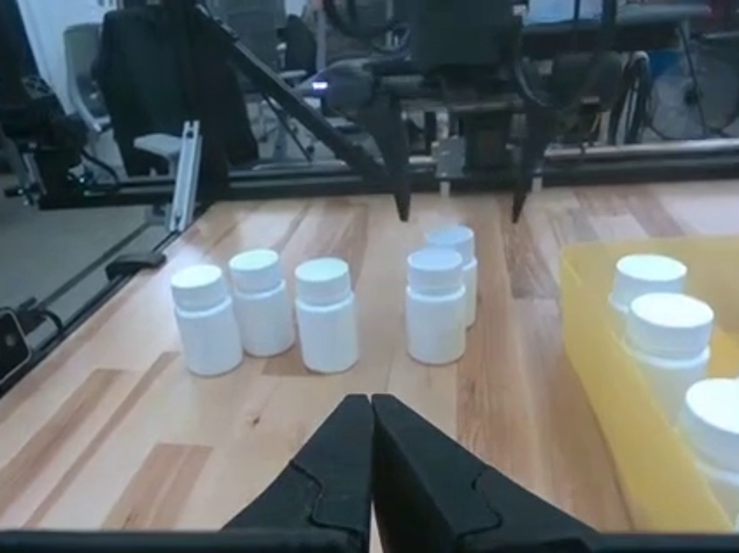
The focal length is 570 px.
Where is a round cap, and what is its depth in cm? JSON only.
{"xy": [323, 272], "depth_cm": 36.5}
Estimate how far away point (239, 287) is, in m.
0.392
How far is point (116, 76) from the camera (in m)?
1.833
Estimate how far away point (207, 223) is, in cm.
70.7
